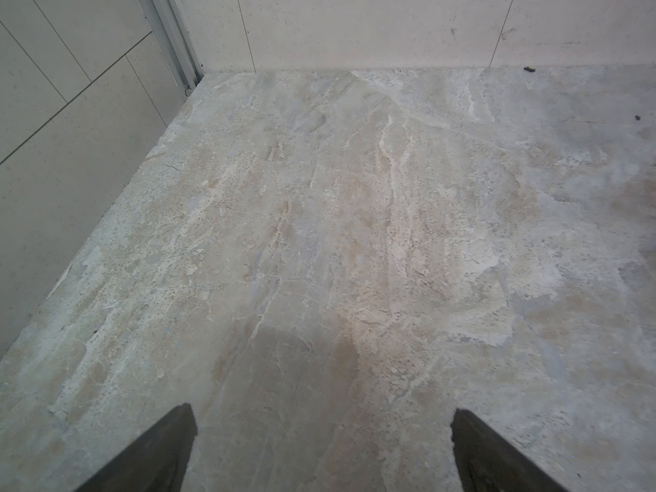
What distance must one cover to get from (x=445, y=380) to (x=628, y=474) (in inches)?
3.33

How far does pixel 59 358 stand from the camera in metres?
0.181

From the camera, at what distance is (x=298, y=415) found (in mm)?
153

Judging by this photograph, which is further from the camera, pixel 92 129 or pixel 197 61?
pixel 197 61

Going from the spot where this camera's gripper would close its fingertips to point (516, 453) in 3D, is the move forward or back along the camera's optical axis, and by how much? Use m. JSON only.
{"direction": "back", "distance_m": 0.023}

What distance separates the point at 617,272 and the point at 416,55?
0.297 meters

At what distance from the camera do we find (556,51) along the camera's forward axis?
0.305m

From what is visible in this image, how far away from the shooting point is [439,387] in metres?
0.152

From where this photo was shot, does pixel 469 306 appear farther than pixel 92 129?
No

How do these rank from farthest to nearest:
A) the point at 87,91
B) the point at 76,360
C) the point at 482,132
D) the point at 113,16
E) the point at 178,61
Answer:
the point at 178,61 > the point at 113,16 > the point at 87,91 > the point at 482,132 > the point at 76,360

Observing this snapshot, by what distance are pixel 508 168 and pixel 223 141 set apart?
273 millimetres

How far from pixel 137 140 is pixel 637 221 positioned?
18.62 inches

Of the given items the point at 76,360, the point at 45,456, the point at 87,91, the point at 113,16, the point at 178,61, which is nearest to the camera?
the point at 45,456

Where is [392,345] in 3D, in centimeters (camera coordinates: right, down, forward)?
(4.0, 5.7, 16.7)

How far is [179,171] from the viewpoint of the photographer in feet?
0.900

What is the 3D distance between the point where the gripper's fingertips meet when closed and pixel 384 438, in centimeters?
7.1

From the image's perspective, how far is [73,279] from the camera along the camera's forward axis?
21.6cm

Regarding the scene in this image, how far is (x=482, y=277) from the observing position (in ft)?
0.599

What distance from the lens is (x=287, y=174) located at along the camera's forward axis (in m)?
0.254

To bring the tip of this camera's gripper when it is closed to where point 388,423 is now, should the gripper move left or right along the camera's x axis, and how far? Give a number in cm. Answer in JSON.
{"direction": "right", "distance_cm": 3.1}

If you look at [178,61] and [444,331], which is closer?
[444,331]

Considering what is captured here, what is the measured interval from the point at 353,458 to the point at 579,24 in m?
0.430

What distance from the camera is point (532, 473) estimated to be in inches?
2.54

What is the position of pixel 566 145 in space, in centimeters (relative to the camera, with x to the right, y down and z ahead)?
(20.8, -8.2, 23.7)

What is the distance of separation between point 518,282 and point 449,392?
0.083 meters

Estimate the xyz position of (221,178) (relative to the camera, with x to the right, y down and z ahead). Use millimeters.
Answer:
(-100, -59, 260)

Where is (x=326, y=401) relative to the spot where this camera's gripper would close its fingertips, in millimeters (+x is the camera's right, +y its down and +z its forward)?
(-2, 31, 60)
